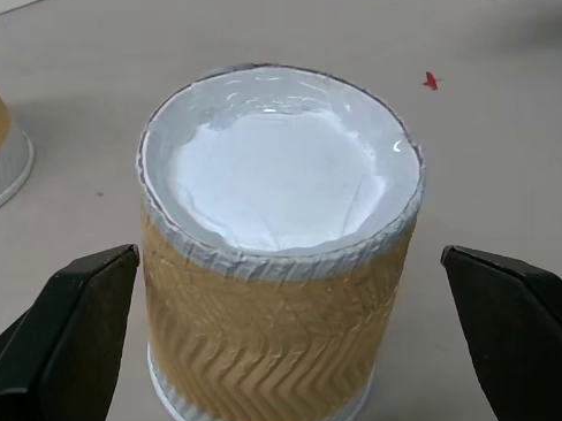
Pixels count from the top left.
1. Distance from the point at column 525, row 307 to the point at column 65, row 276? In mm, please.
It comes to 77 mm.
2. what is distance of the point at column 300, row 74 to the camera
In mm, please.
Roughly 107 mm from the viewpoint.
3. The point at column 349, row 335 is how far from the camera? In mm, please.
Roughly 101 mm.
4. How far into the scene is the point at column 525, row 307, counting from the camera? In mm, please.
76 mm.
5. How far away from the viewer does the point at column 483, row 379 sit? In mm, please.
Roughly 88 mm.
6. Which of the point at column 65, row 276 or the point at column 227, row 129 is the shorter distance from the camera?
The nearer one is the point at column 65, row 276.
